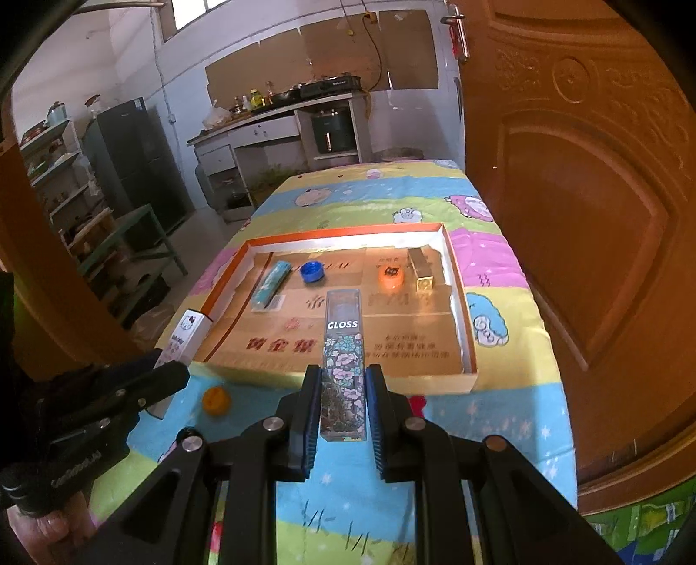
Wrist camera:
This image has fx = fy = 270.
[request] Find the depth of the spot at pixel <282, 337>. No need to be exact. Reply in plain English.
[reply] It's 28cm away.
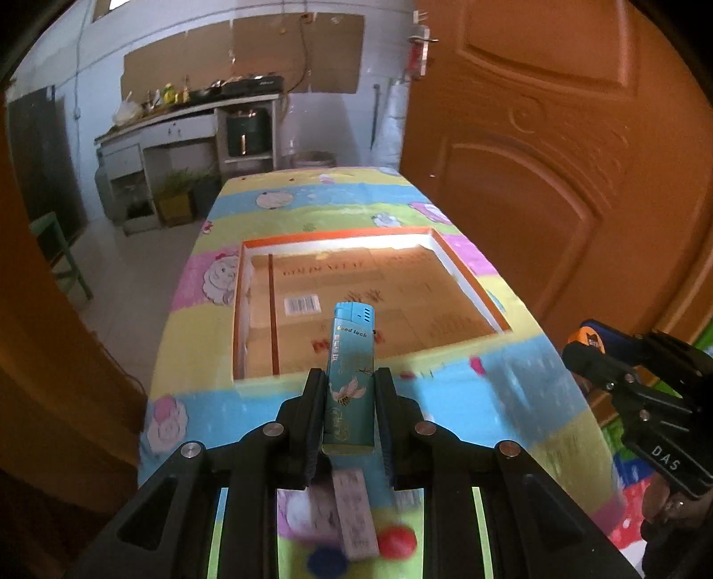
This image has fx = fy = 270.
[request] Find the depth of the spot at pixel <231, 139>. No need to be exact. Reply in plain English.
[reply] It's 128cm away.
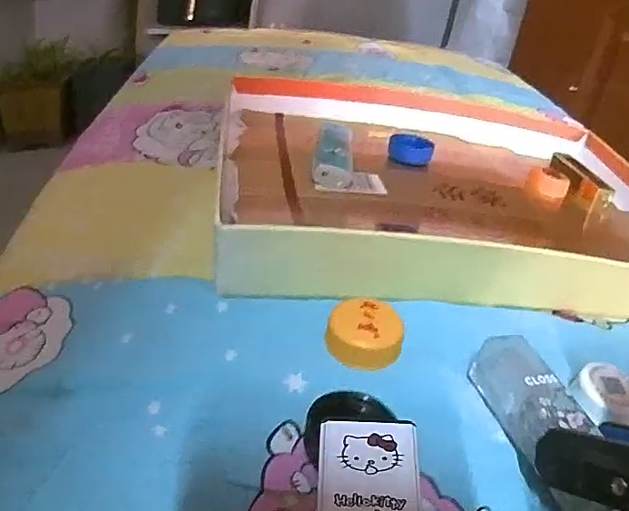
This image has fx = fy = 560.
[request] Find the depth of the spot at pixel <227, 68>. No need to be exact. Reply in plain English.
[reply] It's 56cm away.
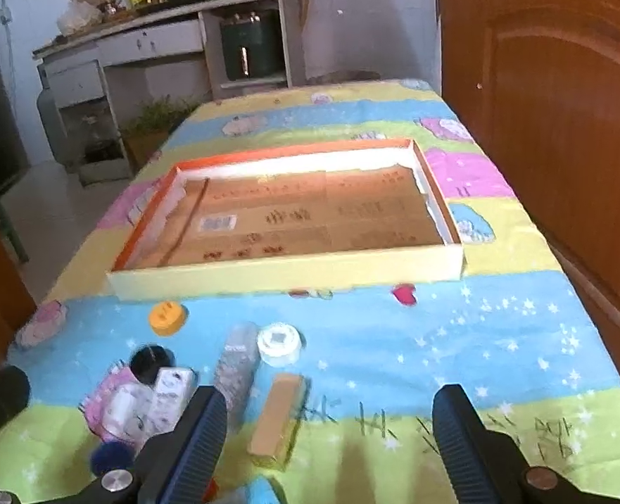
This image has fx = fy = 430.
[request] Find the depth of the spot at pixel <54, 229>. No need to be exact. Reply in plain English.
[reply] It's 171cm away.
